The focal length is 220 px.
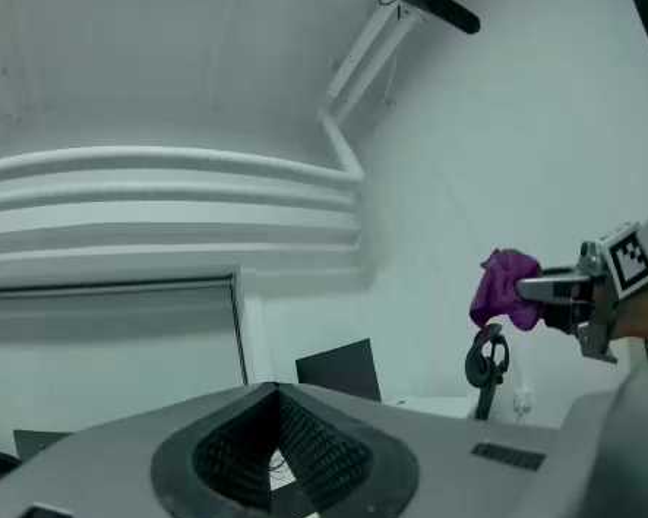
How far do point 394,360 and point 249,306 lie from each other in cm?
110.9

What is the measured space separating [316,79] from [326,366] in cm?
230.3

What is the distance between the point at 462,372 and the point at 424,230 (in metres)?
0.92

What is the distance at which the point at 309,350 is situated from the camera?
1.24 meters

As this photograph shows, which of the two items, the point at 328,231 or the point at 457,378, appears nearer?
the point at 457,378

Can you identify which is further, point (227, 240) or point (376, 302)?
point (376, 302)

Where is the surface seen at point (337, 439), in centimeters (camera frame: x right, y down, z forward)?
(0.7, 6.1, 6.3)

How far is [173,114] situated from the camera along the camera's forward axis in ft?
4.45

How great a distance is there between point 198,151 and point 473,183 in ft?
4.78

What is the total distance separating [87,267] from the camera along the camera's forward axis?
0.72 m

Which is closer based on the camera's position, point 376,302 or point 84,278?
point 84,278

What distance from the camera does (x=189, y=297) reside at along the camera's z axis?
3.774 ft

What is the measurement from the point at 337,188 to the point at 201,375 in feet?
4.22

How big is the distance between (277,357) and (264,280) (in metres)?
0.46

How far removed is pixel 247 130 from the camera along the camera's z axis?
1.73 metres

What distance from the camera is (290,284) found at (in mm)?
1366

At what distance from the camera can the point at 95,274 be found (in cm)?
76.8

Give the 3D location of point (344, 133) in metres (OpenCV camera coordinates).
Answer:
(0.231, -1.207, 2.034)

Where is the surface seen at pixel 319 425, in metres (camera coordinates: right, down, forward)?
(0.001, 0.062, 0.070)

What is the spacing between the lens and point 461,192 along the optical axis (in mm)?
1285

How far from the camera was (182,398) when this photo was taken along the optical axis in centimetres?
88.7
